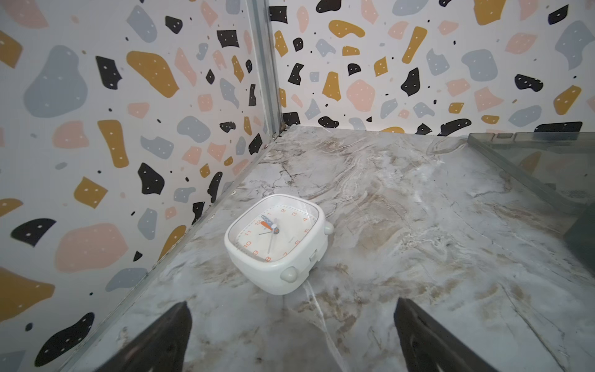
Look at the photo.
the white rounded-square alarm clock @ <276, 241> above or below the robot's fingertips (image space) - Above
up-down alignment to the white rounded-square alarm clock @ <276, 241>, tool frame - Down 44 mm
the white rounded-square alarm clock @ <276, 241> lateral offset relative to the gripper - Left 15 mm
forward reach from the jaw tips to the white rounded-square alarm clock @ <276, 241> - 105 mm
